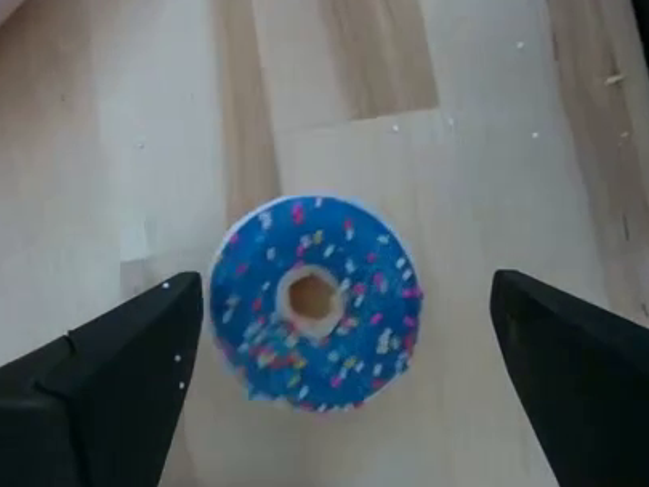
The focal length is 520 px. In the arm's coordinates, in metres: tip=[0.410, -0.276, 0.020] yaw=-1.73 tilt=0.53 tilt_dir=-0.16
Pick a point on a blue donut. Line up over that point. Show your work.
Blue donut: pixel (314, 298)
Where the gripper would land: (350, 298)
Offset right in the image ≈ -0.008 m
Offset up in the image ≈ 0.000 m
Image right, in the arm's axes = (cos(yaw), sin(yaw)) = (cos(-1.73), sin(-1.73)) = (-0.159, -0.987)
Image up, in the arm's axes = (-sin(yaw), cos(yaw)) = (0.987, -0.159)
Move = offset right * image right + offset up * image up = -0.008 * (-0.159, -0.987) + 0.000 * (0.987, -0.159) = (0.001, 0.008) m
Goal = tip + move = (0.410, -0.276) + (0.001, 0.008) = (0.411, -0.268) m
Length of the move = sqrt(0.001^2 + 0.008^2) = 0.008 m
Lined up already (within 0.02 m)? 0.008 < 0.02, so yes
